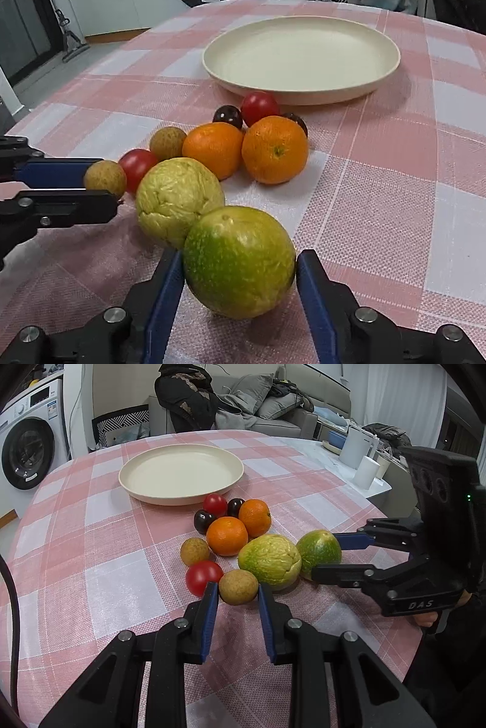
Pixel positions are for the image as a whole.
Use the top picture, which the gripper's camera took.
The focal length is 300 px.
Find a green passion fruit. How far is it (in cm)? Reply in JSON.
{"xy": [239, 263], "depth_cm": 9.8}
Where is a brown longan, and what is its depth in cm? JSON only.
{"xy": [105, 176], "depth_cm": 15.4}
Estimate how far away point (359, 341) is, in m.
0.066
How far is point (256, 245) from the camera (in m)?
0.101
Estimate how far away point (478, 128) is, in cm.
17.0
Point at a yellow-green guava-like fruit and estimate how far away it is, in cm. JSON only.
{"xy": [178, 202], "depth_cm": 13.6}
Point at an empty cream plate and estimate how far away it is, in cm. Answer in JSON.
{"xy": [300, 58], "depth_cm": 27.6}
